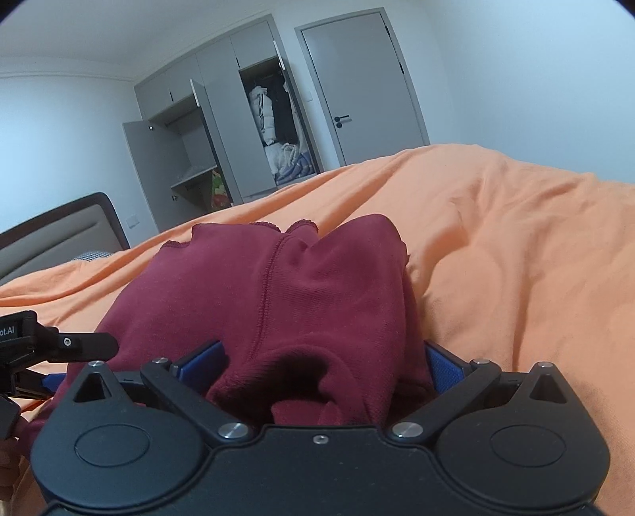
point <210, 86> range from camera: 8 ft
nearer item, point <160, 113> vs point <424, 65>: point <424, 65>
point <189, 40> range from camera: 7 ft
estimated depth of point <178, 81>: 8 ft
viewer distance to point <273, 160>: 9 ft
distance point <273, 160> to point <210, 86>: 3 ft
